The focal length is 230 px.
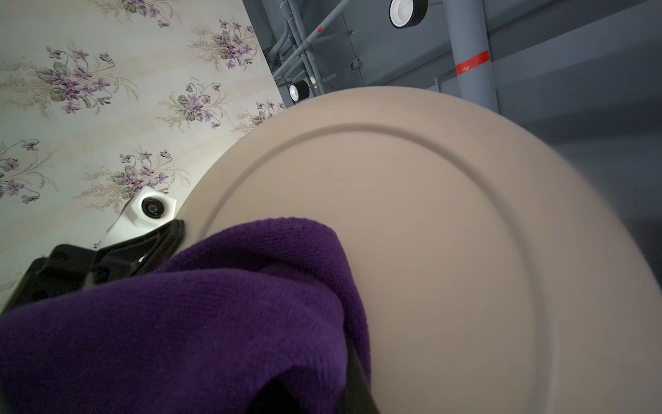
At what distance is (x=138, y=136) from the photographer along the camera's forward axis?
553 mm

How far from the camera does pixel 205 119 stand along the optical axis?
2.088ft

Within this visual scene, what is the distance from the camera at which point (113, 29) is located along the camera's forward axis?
52.0 centimetres

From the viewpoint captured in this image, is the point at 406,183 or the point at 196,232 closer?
the point at 406,183

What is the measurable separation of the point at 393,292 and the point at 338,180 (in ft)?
0.181

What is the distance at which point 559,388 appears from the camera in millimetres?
70

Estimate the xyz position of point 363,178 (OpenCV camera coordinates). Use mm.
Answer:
(18, -12, 113)

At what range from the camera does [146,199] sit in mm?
224

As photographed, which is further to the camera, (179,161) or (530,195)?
(179,161)

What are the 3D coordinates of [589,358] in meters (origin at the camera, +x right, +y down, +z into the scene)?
(0.078, 0.043, 0.069)

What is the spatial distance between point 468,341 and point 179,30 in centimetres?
81.3

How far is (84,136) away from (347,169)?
0.667 meters

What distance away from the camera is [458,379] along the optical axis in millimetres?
79

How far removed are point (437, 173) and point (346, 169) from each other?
4.2cm

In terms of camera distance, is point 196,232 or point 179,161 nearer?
point 196,232

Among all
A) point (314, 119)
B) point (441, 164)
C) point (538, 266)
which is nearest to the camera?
point (538, 266)

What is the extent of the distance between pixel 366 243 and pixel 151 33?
75.5 centimetres

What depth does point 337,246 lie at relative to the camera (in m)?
0.084

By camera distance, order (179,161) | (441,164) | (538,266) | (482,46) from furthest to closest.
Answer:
(482,46), (179,161), (441,164), (538,266)

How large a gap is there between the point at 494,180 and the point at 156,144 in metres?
0.699

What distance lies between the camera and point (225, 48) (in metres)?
0.660

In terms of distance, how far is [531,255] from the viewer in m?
0.081

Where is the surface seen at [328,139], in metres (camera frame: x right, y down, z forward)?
(0.001, -0.034, 0.128)
